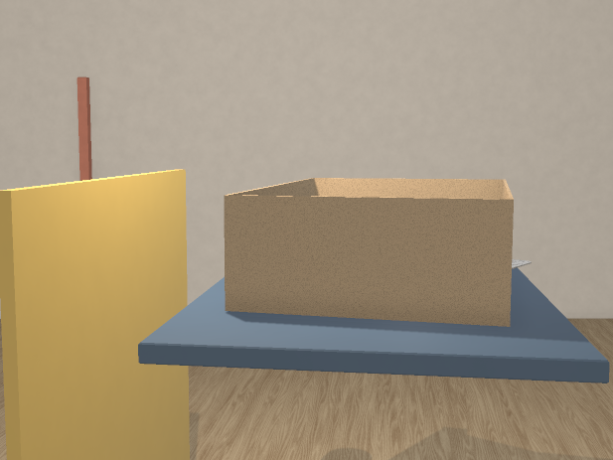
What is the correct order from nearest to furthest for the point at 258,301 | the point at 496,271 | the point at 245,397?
1. the point at 496,271
2. the point at 258,301
3. the point at 245,397

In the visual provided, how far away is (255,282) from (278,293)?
0.04 m

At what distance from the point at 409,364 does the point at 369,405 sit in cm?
193.3

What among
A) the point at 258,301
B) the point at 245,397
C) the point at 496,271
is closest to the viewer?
the point at 496,271

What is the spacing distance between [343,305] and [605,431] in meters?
1.81

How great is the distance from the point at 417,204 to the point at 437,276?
10.2 cm

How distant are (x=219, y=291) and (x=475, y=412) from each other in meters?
1.69

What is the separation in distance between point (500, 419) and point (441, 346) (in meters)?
1.85

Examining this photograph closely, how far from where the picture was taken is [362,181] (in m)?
1.70

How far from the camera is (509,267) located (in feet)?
3.52

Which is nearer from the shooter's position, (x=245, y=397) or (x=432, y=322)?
(x=432, y=322)

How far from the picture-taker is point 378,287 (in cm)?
111.3

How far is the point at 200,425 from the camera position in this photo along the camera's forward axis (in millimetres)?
2604

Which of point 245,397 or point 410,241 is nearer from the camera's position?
point 410,241

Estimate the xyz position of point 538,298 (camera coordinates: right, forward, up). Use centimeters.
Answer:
(36.9, 129.1, -10.9)

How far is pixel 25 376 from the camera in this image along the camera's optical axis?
1019 mm

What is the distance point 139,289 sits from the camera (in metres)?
1.48

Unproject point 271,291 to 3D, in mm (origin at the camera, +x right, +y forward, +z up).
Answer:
(-50, 1148, -89)

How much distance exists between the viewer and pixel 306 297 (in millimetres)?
1137

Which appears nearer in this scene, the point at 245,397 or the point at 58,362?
the point at 58,362

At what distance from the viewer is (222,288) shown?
136.2 centimetres

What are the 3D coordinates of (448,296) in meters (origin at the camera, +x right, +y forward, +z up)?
(0.192, 1.093, -0.090)

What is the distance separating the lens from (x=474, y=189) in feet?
5.42
